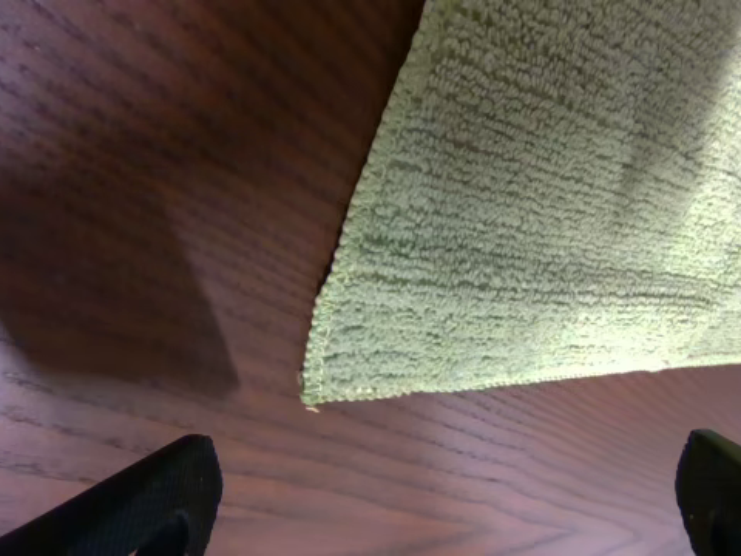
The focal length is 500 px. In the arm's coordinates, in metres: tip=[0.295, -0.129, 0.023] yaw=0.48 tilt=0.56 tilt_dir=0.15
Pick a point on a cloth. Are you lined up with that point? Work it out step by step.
Cloth: pixel (642, 184)
Spot straight below the gripper: (362, 347)
Gap right in the picture ≈ 0.086 m
Gap up in the picture ≈ 0.023 m
Picture right, in the arm's axes = (cos(yaw), sin(yaw)) = (cos(0.48), sin(0.48)) = (0.887, 0.462)
Picture up, in the arm's axes = (-sin(yaw), cos(yaw)) = (-0.462, 0.887)
Move = gap right · picture right + gap up · picture up = 0.086 · (0.887, 0.462) + 0.023 · (-0.462, 0.887) = (0.066, 0.060) m
Goal = tip + move = (0.295, -0.129) + (0.066, 0.060) = (0.361, -0.069) m
Length of the move = √(0.066² + 0.060²) = 0.089 m
Lined up (within 0.02 m)? 0.089 ≥ 0.02, so no
